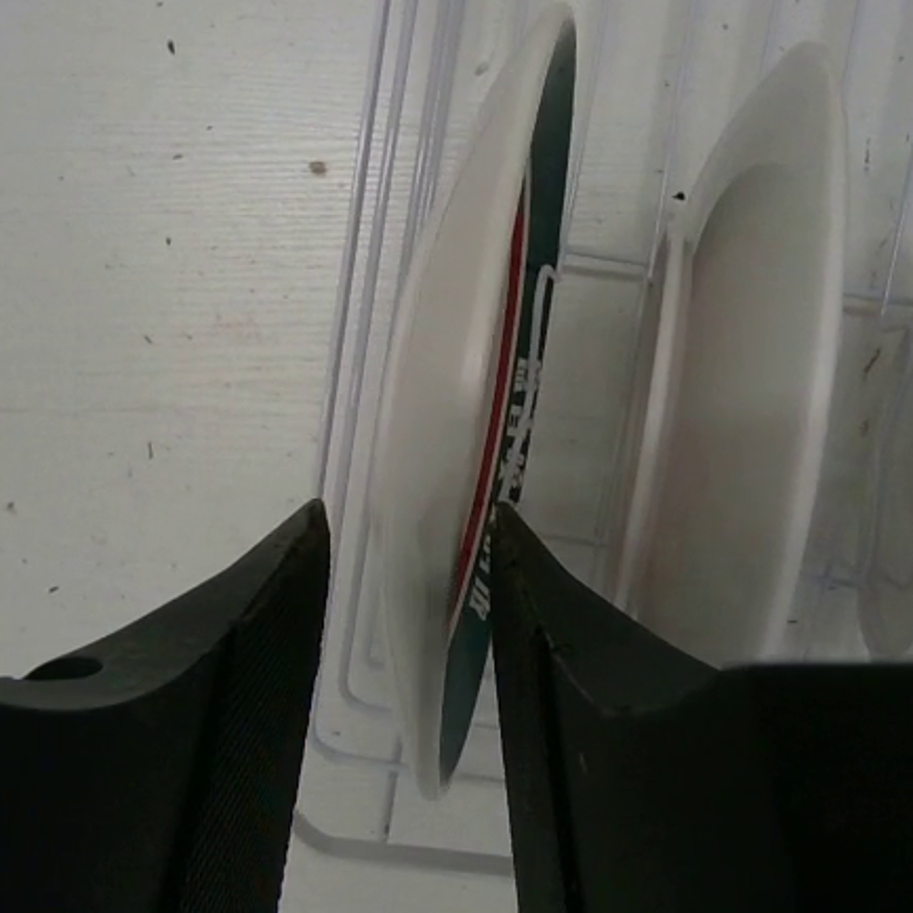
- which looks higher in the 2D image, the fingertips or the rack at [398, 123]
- In the 2D image, the rack at [398, 123] appears higher than the fingertips.
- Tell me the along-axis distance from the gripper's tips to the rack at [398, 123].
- Around 21.6 cm forward.
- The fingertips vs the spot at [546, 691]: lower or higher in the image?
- In the image, the fingertips appear higher than the spot at [546, 691].
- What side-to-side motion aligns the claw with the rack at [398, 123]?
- Roughly 1.2 cm to the left for the rack at [398, 123].
